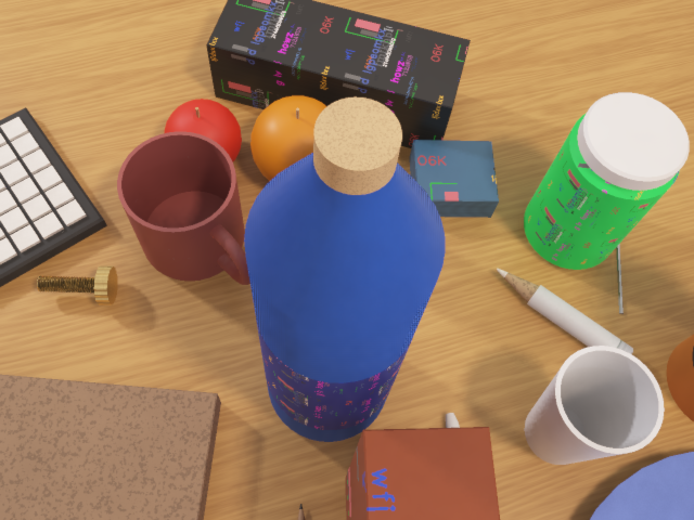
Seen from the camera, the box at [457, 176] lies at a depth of 573 millimetres.
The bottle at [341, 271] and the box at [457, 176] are 318 millimetres apart.
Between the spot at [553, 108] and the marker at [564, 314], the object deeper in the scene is the spot at [553, 108].
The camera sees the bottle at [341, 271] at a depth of 276 millimetres.
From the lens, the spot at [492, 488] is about 340 millimetres away.
